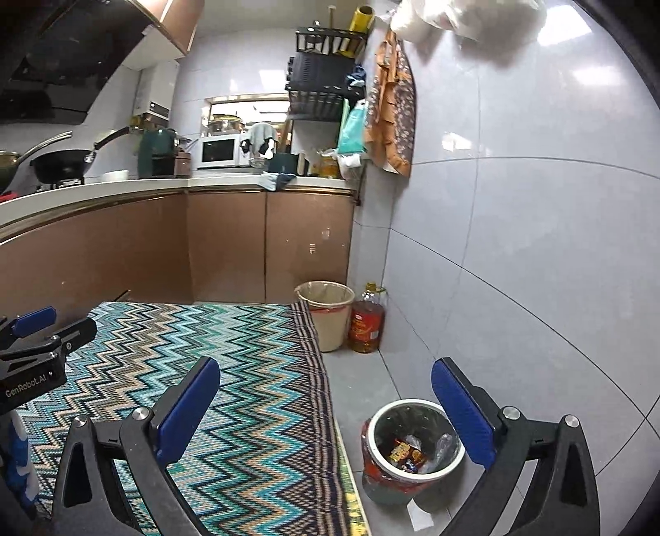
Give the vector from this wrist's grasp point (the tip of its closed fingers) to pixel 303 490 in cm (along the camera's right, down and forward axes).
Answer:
(-2.6, 18.6, 8.4)

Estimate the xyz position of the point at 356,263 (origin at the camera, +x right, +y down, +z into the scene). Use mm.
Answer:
(152, -120, 1283)

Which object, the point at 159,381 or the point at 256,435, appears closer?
the point at 256,435

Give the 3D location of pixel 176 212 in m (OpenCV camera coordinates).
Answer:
(-0.750, -0.373, 1.077)

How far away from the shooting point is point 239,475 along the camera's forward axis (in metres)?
0.221

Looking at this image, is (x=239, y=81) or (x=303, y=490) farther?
(x=239, y=81)

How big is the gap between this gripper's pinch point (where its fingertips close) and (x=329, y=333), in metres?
1.063

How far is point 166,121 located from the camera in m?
1.289

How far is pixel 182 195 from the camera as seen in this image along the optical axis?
1111mm

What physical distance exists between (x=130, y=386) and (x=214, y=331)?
21.8cm

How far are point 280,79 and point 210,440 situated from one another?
84.41 inches

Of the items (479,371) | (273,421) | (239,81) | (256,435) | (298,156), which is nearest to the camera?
(256,435)

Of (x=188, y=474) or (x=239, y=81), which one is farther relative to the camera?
(x=239, y=81)

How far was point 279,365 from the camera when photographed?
417mm

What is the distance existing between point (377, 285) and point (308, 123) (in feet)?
4.171

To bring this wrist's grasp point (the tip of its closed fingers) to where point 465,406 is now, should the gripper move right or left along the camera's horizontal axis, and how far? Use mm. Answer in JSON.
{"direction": "right", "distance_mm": 51}

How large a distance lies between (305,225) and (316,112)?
2.731 ft

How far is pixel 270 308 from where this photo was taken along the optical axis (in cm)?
59.6

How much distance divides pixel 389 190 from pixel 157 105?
164.3cm

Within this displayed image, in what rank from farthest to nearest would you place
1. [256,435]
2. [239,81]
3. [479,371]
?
1. [239,81]
2. [479,371]
3. [256,435]

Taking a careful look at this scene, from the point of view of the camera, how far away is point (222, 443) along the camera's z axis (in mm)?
258

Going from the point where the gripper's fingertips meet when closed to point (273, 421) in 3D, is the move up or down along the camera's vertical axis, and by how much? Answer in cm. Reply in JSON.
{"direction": "down", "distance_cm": 14.5}

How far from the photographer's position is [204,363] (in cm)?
10.0

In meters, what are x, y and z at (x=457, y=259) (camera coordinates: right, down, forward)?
(0.366, -0.077, 0.642)

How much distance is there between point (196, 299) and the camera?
1402mm

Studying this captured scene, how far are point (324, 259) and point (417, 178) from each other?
0.687m

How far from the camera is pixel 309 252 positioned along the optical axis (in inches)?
53.80
